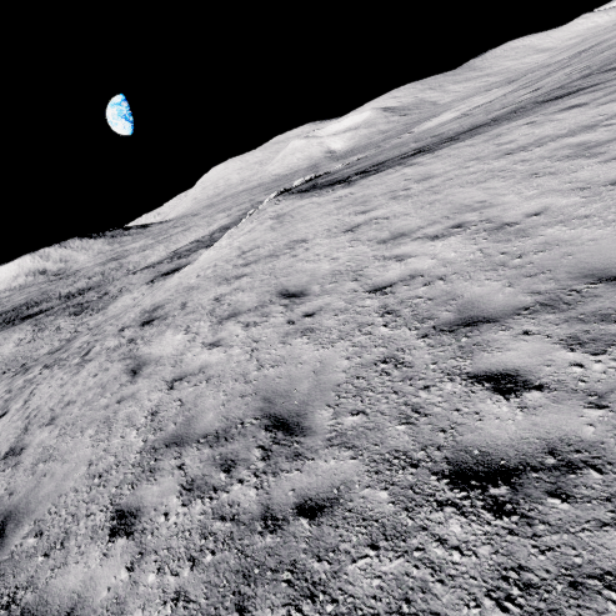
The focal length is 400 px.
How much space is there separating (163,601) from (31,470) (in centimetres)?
508

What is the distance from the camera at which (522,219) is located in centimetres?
663

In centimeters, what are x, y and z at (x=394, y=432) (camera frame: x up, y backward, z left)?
(-114, -383, -79)

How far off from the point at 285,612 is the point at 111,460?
4035mm

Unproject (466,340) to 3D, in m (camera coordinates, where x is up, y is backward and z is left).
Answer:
(-0.34, -4.54, -1.76)

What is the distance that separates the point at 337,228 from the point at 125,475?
8.13 meters

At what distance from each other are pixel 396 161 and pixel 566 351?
14.0m

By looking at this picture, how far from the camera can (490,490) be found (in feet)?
9.57

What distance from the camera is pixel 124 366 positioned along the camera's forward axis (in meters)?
10.3

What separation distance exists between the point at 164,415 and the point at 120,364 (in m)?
5.22

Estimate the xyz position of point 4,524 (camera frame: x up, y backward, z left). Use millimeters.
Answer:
(-2915, -5626, 4140)

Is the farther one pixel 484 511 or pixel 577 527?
pixel 484 511

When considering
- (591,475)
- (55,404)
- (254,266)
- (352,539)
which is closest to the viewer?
(591,475)

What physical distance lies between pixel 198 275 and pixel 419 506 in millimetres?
14916

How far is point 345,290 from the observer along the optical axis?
747 cm

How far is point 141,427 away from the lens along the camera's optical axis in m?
6.34

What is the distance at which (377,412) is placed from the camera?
4.17 meters

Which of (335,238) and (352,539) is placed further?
(335,238)

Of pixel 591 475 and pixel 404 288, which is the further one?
pixel 404 288

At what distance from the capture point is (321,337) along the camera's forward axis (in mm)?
6254

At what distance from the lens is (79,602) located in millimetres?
3663

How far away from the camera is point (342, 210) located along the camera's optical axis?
12652 millimetres

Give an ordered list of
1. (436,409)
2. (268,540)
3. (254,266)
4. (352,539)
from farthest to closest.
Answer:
1. (254,266)
2. (436,409)
3. (268,540)
4. (352,539)
